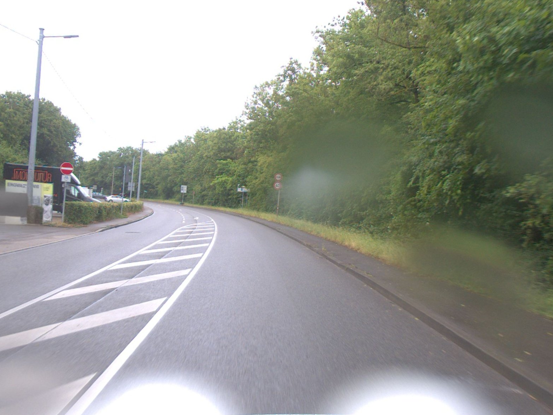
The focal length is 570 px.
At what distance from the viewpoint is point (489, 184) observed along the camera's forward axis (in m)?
13.1

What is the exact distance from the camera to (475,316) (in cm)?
748

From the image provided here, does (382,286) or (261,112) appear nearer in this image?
(382,286)

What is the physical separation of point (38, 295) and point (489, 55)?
872 cm

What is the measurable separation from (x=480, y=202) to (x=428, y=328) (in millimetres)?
6875

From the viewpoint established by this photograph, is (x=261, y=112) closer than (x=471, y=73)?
No

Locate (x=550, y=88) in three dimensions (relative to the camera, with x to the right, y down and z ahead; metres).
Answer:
(3.67, -1.51, 7.65)

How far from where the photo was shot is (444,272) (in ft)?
38.8

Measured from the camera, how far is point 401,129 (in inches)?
1005

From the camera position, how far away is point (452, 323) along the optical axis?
7.04 metres

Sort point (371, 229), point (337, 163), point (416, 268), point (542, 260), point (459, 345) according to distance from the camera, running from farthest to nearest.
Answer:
point (337, 163) > point (371, 229) > point (416, 268) > point (542, 260) > point (459, 345)

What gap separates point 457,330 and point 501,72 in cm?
561

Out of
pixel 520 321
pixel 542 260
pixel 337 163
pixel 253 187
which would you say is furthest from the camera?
pixel 253 187

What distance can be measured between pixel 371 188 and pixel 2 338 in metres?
18.5

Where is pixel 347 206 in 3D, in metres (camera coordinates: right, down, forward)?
(3.51, -0.06, 28.21)

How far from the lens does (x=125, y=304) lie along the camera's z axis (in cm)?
859

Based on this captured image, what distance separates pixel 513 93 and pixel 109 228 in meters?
23.3

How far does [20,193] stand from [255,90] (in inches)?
1964

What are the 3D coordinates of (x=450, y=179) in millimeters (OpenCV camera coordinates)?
(4150, -648, 13615)

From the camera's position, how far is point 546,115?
31.6 feet

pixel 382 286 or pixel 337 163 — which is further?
pixel 337 163

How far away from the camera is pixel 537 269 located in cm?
1104

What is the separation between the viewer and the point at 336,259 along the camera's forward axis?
15641mm
